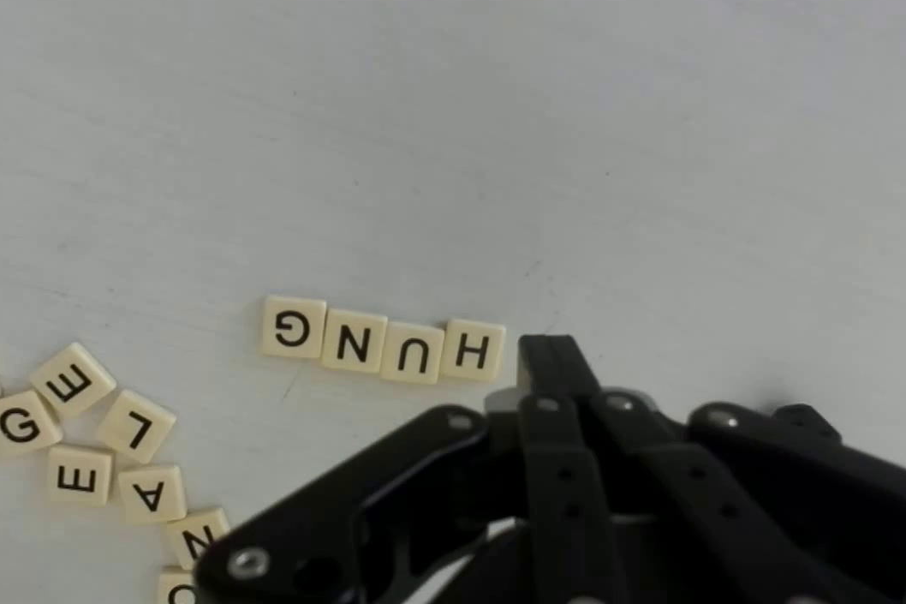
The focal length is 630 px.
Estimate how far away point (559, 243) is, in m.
0.199
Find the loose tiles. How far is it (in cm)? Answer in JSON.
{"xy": [80, 475], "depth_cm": 20.2}
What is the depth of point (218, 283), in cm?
19.3
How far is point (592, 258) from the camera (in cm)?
20.1
